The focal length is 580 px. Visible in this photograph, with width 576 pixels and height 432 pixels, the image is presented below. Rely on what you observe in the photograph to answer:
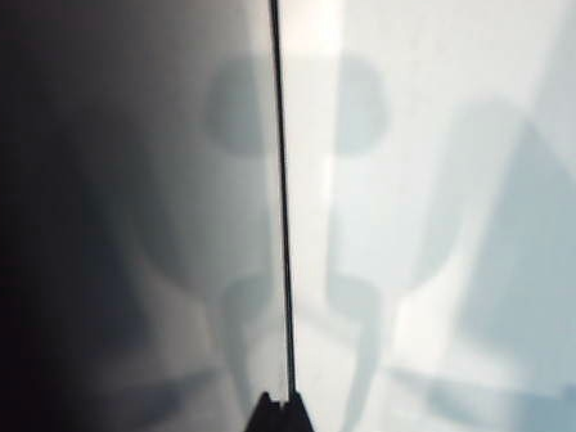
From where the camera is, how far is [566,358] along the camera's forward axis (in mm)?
153

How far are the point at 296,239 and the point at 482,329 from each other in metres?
0.060

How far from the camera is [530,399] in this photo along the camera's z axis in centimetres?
16.3

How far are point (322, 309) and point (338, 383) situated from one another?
2.8 centimetres

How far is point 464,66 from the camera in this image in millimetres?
136

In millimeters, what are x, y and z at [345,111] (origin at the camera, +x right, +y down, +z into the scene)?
(15, -28, 156)

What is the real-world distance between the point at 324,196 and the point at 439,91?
0.149ft

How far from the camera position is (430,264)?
0.529ft

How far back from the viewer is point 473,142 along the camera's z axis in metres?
0.142

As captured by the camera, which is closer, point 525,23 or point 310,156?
point 525,23

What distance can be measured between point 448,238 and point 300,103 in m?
0.055

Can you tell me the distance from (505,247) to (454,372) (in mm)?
45

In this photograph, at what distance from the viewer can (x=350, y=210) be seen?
167 millimetres

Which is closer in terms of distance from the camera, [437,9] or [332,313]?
[437,9]

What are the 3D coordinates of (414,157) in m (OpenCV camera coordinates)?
(0.033, -0.015, 0.151)

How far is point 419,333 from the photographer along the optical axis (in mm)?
172

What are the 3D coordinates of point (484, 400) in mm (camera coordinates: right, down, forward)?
(57, 54, 171)

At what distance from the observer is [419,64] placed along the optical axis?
0.141 m

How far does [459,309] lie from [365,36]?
3.09 inches

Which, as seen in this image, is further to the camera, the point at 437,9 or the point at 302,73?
the point at 302,73

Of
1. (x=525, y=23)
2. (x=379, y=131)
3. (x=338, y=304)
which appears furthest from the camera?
(x=338, y=304)

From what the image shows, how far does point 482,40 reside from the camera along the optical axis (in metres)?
0.132

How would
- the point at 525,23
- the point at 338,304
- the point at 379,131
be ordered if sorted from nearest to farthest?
the point at 525,23 → the point at 379,131 → the point at 338,304
